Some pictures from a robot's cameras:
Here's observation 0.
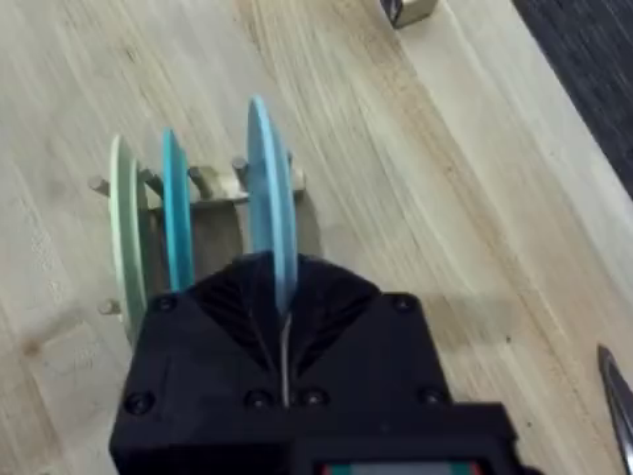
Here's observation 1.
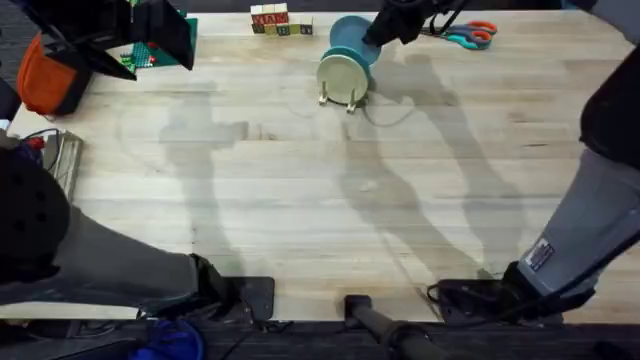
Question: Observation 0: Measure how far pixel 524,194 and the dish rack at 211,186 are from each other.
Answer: approximately 21.1 cm

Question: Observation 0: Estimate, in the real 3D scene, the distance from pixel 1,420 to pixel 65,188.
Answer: approximately 15.4 cm

